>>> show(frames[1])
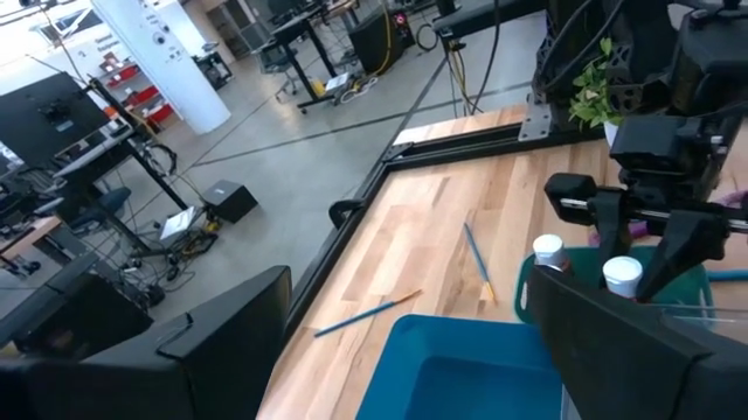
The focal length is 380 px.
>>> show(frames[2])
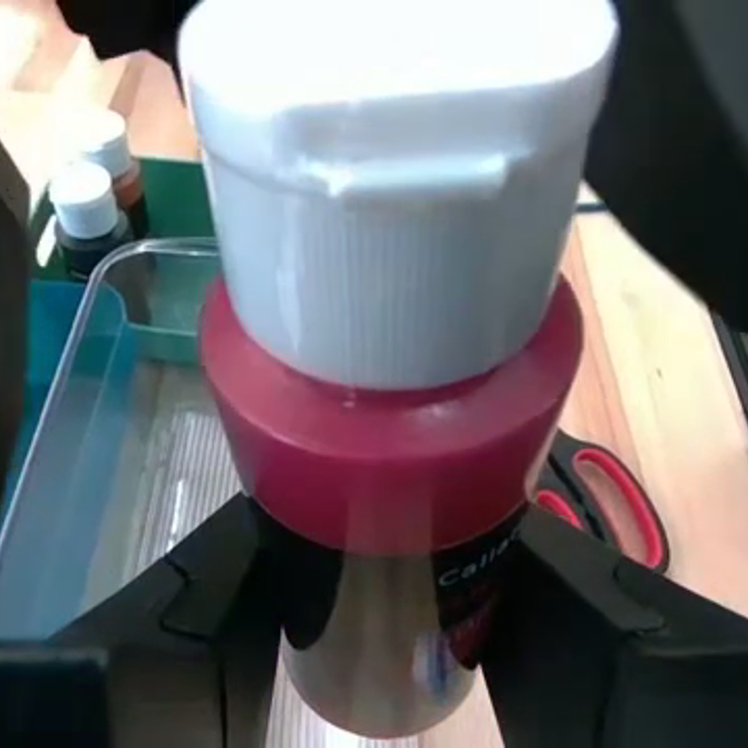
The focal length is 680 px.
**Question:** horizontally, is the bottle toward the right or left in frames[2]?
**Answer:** left

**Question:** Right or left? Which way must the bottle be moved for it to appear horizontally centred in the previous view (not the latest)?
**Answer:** left

